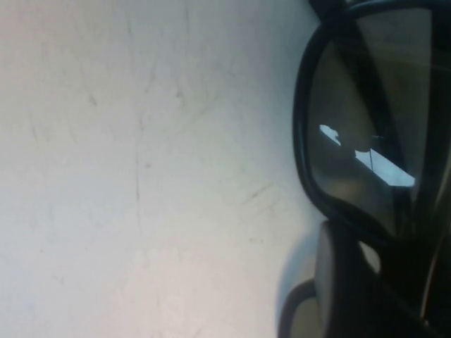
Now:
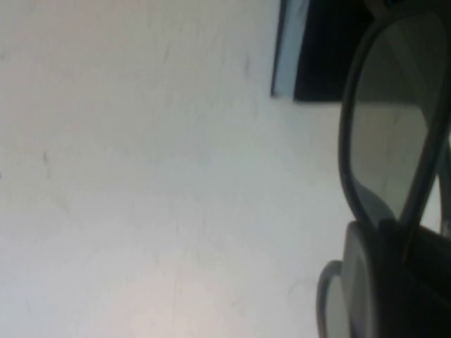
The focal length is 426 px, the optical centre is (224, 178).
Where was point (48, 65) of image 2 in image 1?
out of view
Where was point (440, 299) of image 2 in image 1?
on the gripper
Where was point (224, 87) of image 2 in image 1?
out of view
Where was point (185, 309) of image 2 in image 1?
[136, 230]
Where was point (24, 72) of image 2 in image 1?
out of view
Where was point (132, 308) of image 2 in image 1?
[36, 226]
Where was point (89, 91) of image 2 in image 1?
out of view
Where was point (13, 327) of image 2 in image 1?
out of view
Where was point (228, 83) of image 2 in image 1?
out of view
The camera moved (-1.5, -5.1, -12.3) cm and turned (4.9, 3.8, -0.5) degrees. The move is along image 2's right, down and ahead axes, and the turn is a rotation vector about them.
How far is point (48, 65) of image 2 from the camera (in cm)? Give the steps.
Same point in image 1: out of view, so can't triangulate
Depth ≈ 20.8 cm
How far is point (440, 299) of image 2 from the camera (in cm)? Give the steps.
Same point in image 1: it moves with the camera, so can't triangulate
Depth ≈ 8.0 cm
